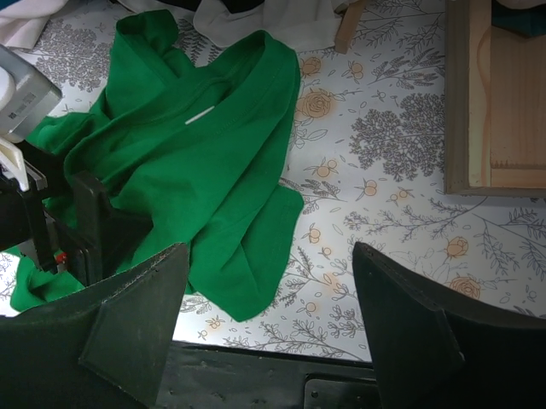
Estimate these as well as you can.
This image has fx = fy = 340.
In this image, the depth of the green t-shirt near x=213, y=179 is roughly 0.271 m.
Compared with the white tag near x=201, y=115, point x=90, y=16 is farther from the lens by 0.082 m.
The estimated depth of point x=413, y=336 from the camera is 0.085 m.
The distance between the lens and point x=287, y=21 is 0.316 m.
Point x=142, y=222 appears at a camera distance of 0.267 m.
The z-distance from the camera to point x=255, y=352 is 0.324 m.
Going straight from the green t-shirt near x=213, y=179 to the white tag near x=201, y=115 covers 0.061 m.
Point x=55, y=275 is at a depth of 0.305 m.
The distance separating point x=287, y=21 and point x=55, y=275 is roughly 0.321 m.
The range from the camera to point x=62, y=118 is 0.307 m.
